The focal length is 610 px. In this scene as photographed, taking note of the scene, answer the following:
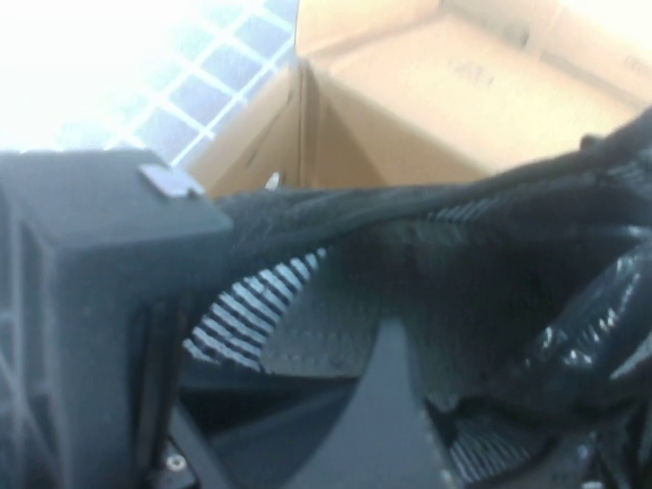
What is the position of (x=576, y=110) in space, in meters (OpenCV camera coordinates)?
(0.166, -0.091, 0.398)

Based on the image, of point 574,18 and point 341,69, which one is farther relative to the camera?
point 574,18

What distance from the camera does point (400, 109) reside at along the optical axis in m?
0.337

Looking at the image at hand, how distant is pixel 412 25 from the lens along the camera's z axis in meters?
0.425

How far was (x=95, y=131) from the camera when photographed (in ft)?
1.606

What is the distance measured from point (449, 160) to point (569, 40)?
200 mm

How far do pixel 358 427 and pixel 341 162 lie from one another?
33.8 centimetres

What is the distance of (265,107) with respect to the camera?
1.095 ft

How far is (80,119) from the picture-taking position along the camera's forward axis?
0.495 meters

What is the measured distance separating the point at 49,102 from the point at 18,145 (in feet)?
0.147

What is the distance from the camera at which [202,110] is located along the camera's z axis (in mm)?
496

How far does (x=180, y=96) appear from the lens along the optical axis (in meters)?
0.503

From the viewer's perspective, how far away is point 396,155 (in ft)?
1.192

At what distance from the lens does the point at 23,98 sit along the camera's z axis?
1.659 feet

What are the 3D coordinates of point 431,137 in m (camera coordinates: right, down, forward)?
(0.061, -0.062, 0.332)

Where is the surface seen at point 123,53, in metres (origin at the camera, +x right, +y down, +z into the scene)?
(-0.164, -0.168, 0.523)

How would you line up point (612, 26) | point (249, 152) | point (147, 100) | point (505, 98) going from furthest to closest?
1. point (147, 100)
2. point (612, 26)
3. point (505, 98)
4. point (249, 152)

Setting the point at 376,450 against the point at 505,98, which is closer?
the point at 376,450

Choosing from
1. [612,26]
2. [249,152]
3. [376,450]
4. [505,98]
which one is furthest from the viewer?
[612,26]

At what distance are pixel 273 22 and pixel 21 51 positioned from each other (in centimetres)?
21.6

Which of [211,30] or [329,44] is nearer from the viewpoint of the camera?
[329,44]

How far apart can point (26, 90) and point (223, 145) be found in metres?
0.274

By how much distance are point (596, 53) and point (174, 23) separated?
1.123ft
